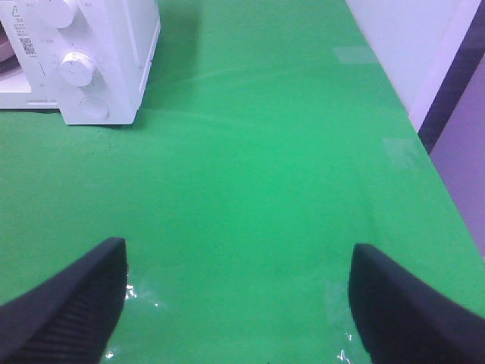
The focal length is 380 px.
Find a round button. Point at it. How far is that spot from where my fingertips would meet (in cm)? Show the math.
Where the fingertips would meet: pixel (243, 266), depth ≈ 12.0 cm
Round button: pixel (57, 13), depth ≈ 38.9 cm
Forward = object depth - fingertip depth = 38.9 - 12.0 = 26.9 cm
Right of the fingertips ≈ -18.8 cm
Down from the fingertips ≈ -18.9 cm
Total distance = sqrt(forward^2 + right^2 + down^2) = sqrt(26.9^2 + (-18.8)^2 + (-18.9)^2) = 37.9 cm
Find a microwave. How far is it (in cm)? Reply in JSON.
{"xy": [76, 57], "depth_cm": 43.4}
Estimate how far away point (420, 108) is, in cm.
56.7
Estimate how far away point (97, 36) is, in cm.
42.5
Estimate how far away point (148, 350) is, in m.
0.332
